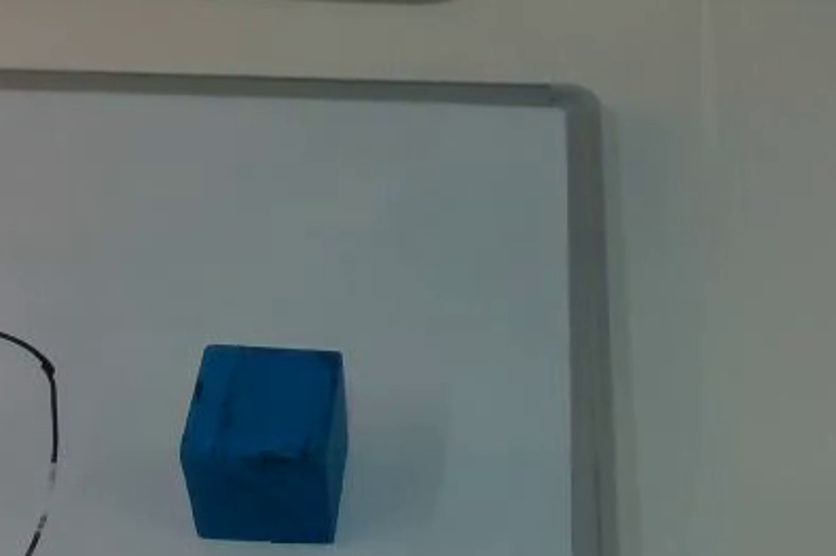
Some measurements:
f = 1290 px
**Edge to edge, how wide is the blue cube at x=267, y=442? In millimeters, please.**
58 mm.

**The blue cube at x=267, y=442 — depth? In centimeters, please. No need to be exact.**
43 cm.

